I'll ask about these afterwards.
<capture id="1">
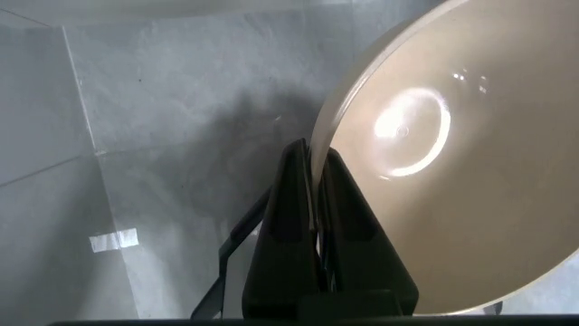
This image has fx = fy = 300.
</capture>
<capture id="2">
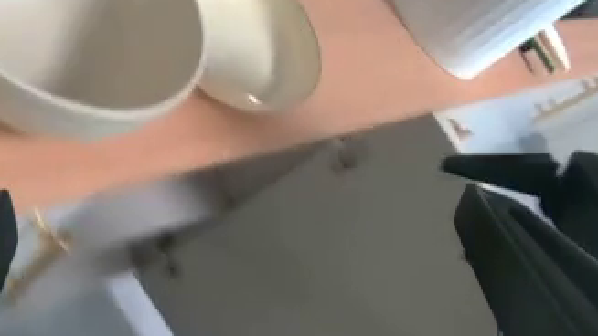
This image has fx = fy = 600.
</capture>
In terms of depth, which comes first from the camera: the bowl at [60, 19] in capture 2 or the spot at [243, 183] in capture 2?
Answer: the bowl at [60, 19] in capture 2
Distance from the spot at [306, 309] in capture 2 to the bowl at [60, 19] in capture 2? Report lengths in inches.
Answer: about 24.9 inches
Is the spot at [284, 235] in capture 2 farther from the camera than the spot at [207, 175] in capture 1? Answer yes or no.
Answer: yes
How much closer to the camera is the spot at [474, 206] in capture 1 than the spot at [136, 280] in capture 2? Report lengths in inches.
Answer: 39.4 inches
